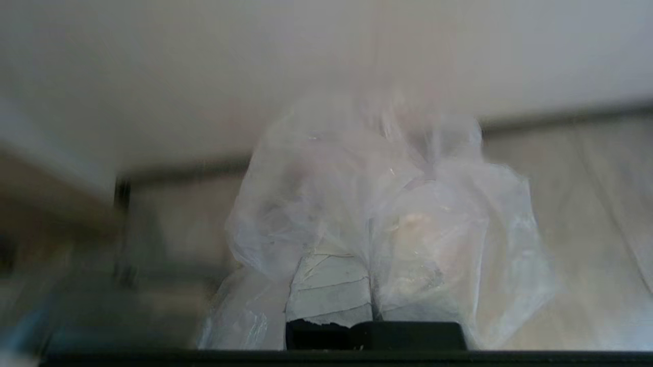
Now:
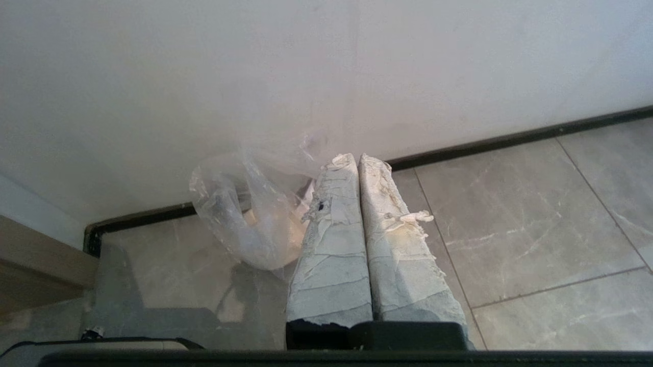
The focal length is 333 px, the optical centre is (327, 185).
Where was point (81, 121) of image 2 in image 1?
[119, 91]
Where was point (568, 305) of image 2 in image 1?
[553, 285]
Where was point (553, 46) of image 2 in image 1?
[576, 40]
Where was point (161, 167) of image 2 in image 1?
[188, 134]
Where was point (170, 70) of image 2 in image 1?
[203, 50]
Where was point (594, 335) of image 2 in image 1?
[571, 313]
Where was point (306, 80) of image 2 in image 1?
[329, 63]
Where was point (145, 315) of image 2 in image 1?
[171, 265]
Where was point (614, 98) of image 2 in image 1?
[634, 90]
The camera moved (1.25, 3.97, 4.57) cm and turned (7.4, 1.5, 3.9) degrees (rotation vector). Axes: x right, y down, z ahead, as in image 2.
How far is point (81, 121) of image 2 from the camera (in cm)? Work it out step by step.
In image 1: (119, 91)
Lens distortion: small
Corrected for the turn = (119, 91) rotated by (-7.4, -1.5, -3.9) degrees = (108, 149)
Disparity in y = 149 − 121 = 28 px
Pixels from centre = 149 − 185 = -36 px
Depth = (focal length × move down − pixels from centre × move ahead) ÷ disparity = (333 × 3.97 − (-36) × 4.57) ÷ 28 = (1322.01 − (-164.52)) ÷ 28 = 1486.53 ÷ 28 = 53.1 cm
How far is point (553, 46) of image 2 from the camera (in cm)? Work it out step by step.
In image 1: (576, 40)
Lens distortion: small
Corrected for the turn = (576, 40) rotated by (-7.4, -1.5, -3.9) degrees = (543, 76)
Disparity in y = 76 − 46 = 30 px
Pixels from centre = 76 − 185 = -109 px
Depth = (focal length × move down − pixels from centre × move ahead) ÷ disparity = (333 × 3.97 − (-109) × 4.57) ÷ 30 = (1322.01 − (-498.13)) ÷ 30 = 1820.14 ÷ 30 = 60.7 cm
